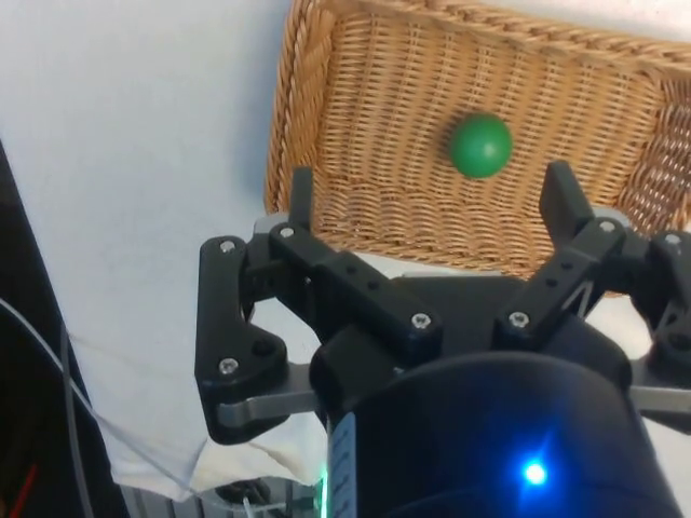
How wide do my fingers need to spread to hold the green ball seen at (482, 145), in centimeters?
Around 4.3 cm across.
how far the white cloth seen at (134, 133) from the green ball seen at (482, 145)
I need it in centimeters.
Looks like 26.4 cm.
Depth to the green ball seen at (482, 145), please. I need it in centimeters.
The camera is 45.2 cm from the green ball seen at (482, 145).
